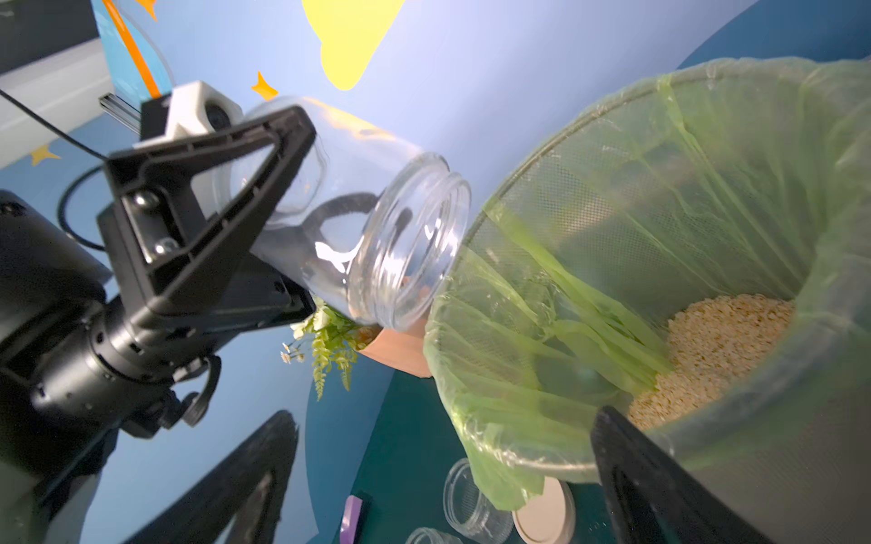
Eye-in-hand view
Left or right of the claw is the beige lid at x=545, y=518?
right
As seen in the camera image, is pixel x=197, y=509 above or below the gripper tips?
below
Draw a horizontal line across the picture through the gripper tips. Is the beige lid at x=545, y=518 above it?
no
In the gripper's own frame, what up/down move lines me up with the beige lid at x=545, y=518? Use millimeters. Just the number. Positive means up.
-335
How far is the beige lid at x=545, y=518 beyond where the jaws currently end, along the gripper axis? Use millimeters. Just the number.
132
